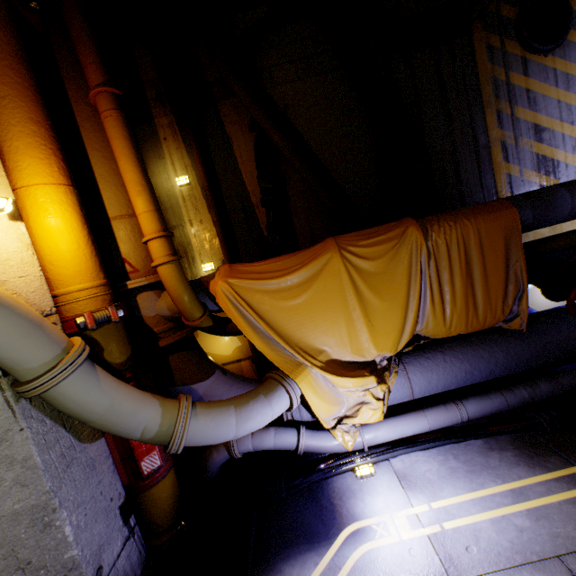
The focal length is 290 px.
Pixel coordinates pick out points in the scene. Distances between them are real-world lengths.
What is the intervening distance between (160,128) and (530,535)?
609 centimetres

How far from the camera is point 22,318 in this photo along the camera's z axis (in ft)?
5.90

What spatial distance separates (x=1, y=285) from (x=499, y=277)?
4875 mm

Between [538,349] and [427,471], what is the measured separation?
2167 mm

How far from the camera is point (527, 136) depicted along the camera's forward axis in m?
4.51

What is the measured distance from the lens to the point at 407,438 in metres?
3.27

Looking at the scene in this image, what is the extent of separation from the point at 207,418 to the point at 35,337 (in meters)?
1.39

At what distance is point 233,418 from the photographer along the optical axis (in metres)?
2.60

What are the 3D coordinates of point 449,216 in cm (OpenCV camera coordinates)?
(196, -87, 349)

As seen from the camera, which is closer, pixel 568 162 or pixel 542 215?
pixel 542 215

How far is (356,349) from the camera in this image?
348 centimetres

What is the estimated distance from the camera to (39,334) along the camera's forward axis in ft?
6.12

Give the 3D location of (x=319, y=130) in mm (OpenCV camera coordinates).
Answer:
(477, -2425, 4422)

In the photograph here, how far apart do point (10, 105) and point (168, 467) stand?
11.9ft

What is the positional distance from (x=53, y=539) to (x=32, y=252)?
2136 millimetres

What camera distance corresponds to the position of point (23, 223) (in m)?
2.37

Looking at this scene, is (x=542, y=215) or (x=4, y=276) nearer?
(x=4, y=276)

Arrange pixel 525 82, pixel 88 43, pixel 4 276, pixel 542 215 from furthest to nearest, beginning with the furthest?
1. pixel 525 82
2. pixel 542 215
3. pixel 88 43
4. pixel 4 276

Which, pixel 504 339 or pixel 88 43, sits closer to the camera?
pixel 88 43

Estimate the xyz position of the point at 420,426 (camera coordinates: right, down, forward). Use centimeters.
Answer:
(150, 156, 325)

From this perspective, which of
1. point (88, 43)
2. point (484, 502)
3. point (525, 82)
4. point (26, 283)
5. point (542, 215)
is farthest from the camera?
point (525, 82)

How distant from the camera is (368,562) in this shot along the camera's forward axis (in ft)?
7.39

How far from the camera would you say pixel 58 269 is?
2549 mm
